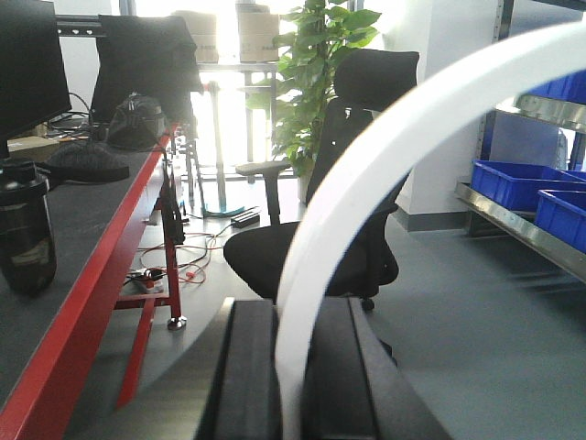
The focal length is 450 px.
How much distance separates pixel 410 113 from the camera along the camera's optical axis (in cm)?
8.2

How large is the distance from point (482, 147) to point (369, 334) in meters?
2.527

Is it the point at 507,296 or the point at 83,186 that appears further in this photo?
the point at 507,296

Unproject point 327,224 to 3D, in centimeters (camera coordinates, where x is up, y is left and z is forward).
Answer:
(-0.5, -0.8, 8.6)

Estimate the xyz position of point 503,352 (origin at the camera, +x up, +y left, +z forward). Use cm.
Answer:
(-56.3, -80.4, 168.2)

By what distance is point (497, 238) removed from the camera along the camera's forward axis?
8.333ft

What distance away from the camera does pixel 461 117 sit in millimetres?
81

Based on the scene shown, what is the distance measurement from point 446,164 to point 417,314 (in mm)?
947

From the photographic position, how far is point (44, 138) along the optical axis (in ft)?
4.721

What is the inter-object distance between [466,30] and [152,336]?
6.585ft

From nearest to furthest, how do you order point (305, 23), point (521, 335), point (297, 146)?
point (521, 335), point (305, 23), point (297, 146)

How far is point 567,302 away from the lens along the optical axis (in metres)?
1.971

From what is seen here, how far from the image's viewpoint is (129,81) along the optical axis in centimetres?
177.7

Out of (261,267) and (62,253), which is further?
(261,267)

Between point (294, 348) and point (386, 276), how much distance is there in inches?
62.39

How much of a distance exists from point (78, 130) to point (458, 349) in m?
1.616

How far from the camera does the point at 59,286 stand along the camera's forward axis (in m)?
0.709

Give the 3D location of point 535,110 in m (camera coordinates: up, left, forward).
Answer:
(0.359, -1.009, 1.842)

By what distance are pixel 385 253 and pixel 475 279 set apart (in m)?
0.796

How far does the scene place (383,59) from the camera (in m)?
1.553

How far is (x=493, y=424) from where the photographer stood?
1381mm

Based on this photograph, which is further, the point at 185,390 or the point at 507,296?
the point at 507,296

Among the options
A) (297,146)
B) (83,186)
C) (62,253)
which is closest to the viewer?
(62,253)
